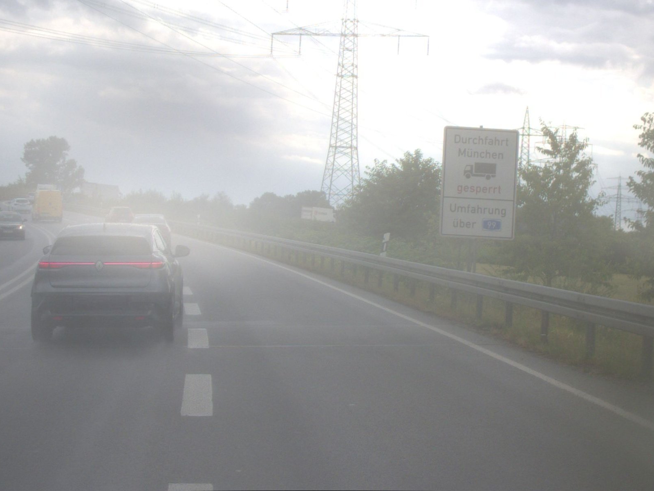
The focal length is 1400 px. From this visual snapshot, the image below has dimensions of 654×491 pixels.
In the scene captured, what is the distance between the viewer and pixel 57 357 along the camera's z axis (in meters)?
16.0

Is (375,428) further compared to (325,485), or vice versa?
(375,428)

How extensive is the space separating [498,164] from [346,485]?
21763 millimetres

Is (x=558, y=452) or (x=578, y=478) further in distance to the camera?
(x=558, y=452)

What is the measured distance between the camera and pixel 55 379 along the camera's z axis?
13.6 metres

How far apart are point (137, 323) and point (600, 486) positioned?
28.2 feet

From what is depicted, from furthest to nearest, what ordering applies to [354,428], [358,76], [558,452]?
[358,76] → [354,428] → [558,452]

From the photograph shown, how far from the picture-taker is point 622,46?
1138 inches

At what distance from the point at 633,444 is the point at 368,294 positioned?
19.2 m

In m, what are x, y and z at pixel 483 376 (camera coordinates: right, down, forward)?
(1.59, 1.32, 14.26)

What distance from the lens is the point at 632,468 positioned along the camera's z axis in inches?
358

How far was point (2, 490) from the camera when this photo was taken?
803cm

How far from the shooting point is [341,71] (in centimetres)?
2942

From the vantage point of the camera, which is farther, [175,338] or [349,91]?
[349,91]

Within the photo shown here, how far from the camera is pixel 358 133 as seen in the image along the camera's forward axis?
96.7ft

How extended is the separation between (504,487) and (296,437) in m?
2.28

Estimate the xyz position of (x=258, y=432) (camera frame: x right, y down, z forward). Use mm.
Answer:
(-507, 1368, 10340)

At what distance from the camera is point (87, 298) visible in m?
16.1

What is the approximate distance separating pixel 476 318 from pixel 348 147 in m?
7.49

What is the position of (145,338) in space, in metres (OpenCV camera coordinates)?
(-2.09, 1.06, 16.09)

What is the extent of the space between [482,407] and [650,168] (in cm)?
1824

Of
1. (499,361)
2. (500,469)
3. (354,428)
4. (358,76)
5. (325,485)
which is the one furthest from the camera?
(358,76)

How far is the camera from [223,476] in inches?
335
